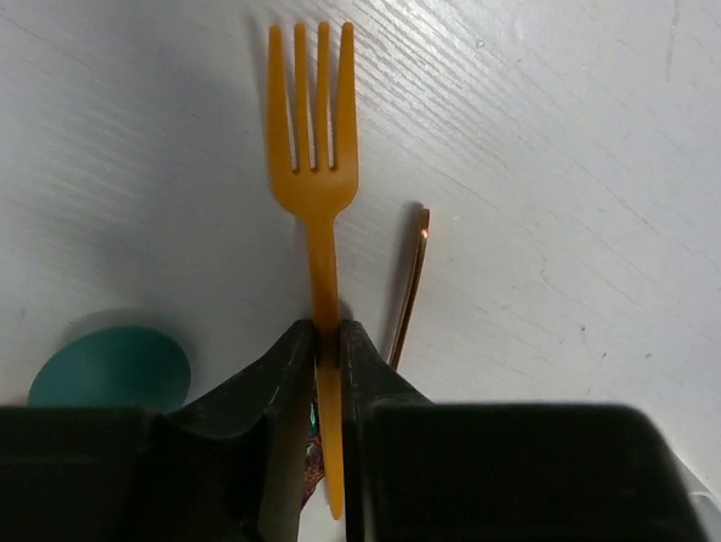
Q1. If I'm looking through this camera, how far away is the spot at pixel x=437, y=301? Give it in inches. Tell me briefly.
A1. The camera is separated from the spot at pixel x=437, y=301 by 6.1 inches.

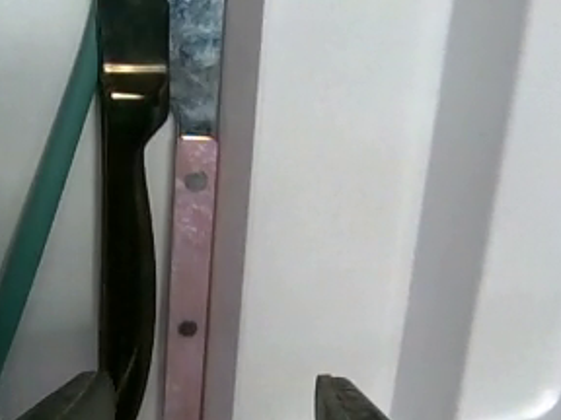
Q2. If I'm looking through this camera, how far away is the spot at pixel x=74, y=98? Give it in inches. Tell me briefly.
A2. The camera is separated from the spot at pixel x=74, y=98 by 8.2 inches.

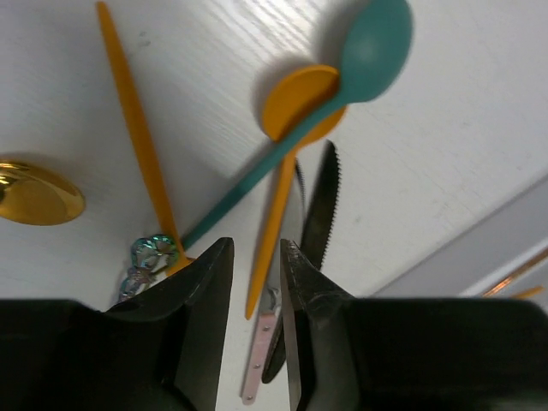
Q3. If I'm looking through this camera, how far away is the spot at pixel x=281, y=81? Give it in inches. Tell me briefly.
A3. The camera is separated from the spot at pixel x=281, y=81 by 5.7 inches.

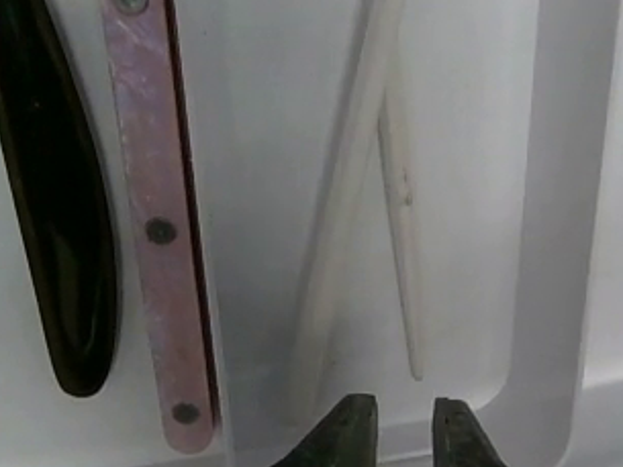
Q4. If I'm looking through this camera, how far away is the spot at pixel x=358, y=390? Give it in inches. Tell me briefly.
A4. The camera is separated from the spot at pixel x=358, y=390 by 8.2 inches.

